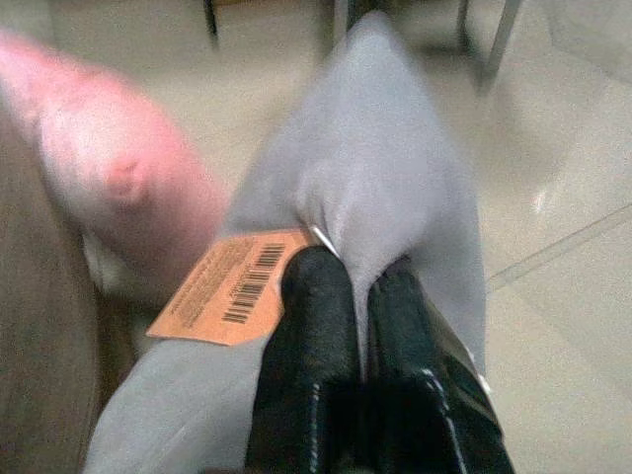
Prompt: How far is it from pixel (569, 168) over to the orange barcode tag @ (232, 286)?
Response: 837 mm

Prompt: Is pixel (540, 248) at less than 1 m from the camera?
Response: yep

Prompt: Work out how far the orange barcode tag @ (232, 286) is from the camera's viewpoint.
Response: 125 mm or so.

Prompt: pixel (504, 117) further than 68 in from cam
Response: nope

